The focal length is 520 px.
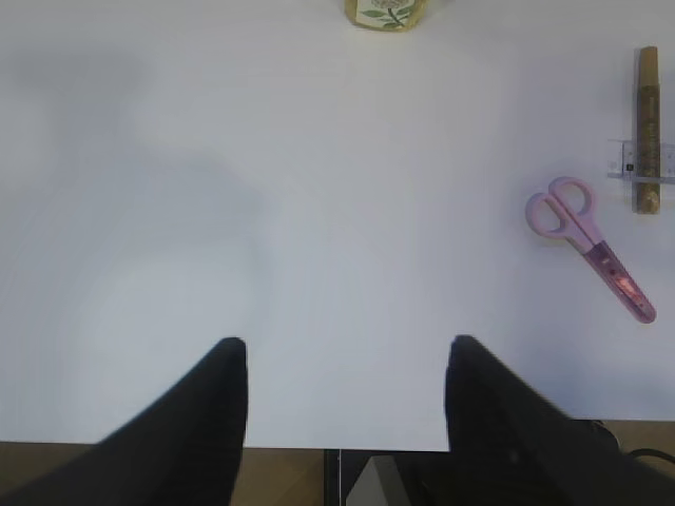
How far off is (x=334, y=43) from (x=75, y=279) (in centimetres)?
26.1

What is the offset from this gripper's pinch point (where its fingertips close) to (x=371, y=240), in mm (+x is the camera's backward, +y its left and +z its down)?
(-269, -23, -28)

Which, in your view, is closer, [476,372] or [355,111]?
[476,372]

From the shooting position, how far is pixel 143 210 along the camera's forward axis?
385 mm

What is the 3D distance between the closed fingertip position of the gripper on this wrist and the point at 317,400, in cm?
27.1

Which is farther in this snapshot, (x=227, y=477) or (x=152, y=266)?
(x=152, y=266)

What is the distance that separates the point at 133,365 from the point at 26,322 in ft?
0.268

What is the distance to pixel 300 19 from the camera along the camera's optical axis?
1.326 feet

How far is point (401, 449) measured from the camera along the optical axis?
37.8 cm

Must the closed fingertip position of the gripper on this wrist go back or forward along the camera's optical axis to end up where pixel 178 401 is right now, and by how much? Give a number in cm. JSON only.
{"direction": "back", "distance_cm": 3.2}

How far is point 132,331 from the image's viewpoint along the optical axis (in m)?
0.376

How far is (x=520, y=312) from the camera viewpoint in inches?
15.28

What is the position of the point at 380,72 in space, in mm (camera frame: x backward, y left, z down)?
(-402, -33, -127)

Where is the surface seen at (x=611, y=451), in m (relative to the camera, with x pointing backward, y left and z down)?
(-0.074, -0.039, 0.031)

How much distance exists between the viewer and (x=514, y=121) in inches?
15.82

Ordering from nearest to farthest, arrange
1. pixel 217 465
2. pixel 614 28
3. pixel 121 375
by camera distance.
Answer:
pixel 217 465, pixel 121 375, pixel 614 28

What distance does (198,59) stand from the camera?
15.66 inches

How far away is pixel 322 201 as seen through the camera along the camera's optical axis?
1.281 ft

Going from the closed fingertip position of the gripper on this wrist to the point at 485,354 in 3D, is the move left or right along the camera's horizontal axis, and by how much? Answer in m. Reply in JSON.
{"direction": "right", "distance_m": 0.028}

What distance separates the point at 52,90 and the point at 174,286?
173mm

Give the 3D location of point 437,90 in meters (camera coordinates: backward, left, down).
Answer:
(-0.402, -0.077, -0.113)

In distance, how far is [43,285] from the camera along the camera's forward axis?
0.377m

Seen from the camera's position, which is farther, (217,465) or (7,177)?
(7,177)

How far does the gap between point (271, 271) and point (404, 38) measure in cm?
20.7

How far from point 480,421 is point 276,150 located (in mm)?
321

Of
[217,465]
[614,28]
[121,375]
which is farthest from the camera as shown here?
[614,28]

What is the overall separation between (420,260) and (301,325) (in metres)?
0.101
